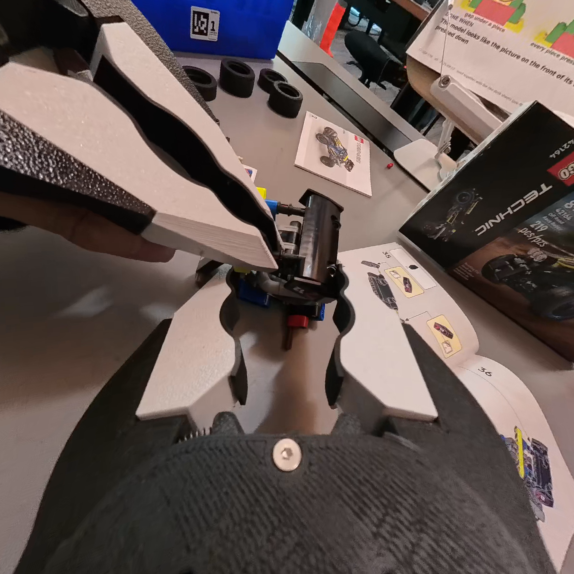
<question>Okay, the point at (387, 3) versus the point at (326, 259): which one's closer to the camera?</question>
<answer>point at (326, 259)</answer>
<question>which of the point at (165, 209) and the point at (245, 316) does the camera see from farther away</question>
<answer>point at (245, 316)</answer>
<question>Tell me the distance from the viewpoint to the point at (426, 61). [inches] Just the number.</question>
<answer>11</answer>
<question>The point at (68, 147): more than 4.7in from the lens or not? (yes/no)</question>
<answer>No.</answer>
<question>What's the distance from my viewpoint to the point at (567, 564)? [inches] Just the number.</question>
<answer>6</answer>
